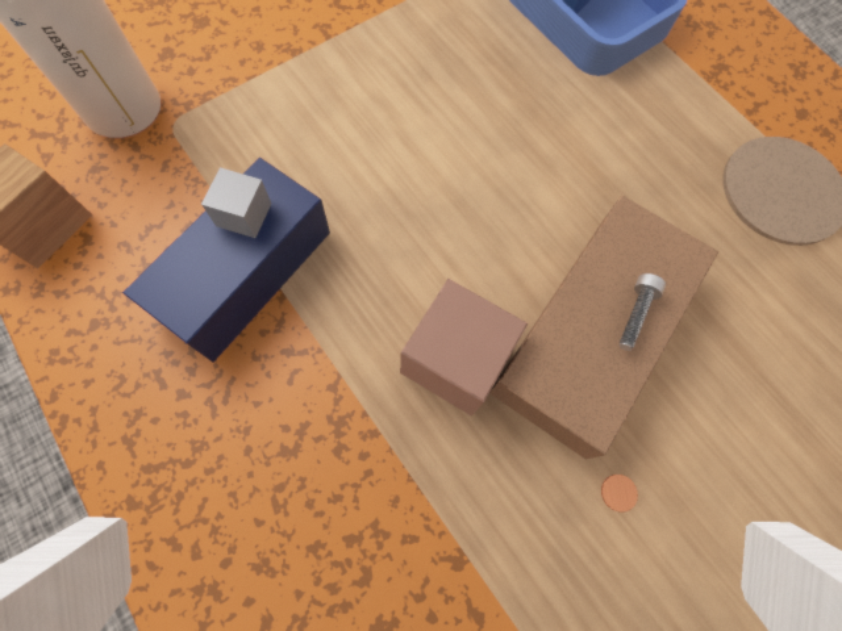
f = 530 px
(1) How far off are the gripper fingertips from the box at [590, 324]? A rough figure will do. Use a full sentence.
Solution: The straight-line distance between the gripper tips and the box at [590, 324] is 23 cm.
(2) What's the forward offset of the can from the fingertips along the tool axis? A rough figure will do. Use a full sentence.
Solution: The gripper's remaining advance to be level with the can is 23 cm.
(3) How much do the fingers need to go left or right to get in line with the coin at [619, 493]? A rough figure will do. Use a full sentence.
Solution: To line the gripper up with the coin at [619, 493], it needs to move 11 cm to the right.
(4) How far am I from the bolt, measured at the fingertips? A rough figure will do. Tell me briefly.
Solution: Straight-line range from the fingertips to the bolt: 23 cm.
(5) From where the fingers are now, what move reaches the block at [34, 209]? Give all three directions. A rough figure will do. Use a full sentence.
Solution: The three-part move needed to put the fingertips on the block at [34, 209] is 23 cm to the left, 7 cm up and 22 cm forward.
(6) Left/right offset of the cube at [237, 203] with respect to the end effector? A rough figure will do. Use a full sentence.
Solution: The sideways correction needed to align the end effector with the cube at [237, 203] is 10 cm to the left.
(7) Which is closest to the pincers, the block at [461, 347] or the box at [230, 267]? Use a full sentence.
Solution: Comparing the block at [461, 347] with the box at [230, 267], the fingertips are nearer to the block.
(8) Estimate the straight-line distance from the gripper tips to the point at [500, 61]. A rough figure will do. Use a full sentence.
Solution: Distance from the claw tips to the point at [500, 61] is estimated at 39 cm.
